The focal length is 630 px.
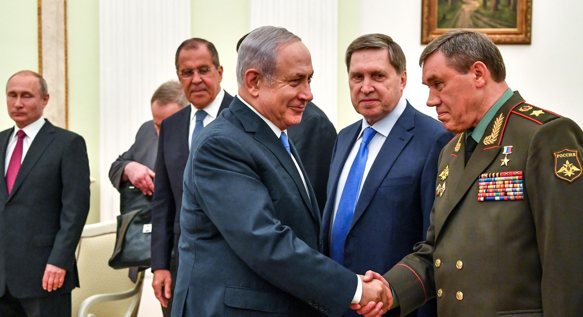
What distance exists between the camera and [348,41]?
5.68m

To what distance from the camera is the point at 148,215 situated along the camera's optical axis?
3.45 m

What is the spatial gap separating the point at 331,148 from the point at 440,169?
0.89m

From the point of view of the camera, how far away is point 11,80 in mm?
3548

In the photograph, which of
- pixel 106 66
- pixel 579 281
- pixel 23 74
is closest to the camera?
pixel 579 281

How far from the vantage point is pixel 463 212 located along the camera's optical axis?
187 cm

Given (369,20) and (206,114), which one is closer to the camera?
(206,114)

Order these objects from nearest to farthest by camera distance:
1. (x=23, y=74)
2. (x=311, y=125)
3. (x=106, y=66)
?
1. (x=311, y=125)
2. (x=23, y=74)
3. (x=106, y=66)

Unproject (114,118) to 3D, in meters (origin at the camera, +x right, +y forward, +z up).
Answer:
(-1.51, 5.37, 0.34)

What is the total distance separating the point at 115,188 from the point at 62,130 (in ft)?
5.13

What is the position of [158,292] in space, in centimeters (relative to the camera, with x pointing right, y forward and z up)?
(-64, 302, -64)

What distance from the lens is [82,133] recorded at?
5456 mm

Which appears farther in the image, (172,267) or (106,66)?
(106,66)

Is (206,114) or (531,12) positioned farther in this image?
(531,12)

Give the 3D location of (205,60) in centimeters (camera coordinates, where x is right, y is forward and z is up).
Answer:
(-42, 309, 48)

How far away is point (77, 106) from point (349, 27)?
8.20 ft

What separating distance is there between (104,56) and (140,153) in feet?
4.65

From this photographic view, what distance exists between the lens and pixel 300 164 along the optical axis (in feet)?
6.98

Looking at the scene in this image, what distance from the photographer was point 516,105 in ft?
6.13

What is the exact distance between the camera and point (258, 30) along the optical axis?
77.4 inches

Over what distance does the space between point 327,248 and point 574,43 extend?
432 centimetres

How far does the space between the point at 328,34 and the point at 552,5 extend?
205 centimetres

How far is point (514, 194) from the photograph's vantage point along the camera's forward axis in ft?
5.66
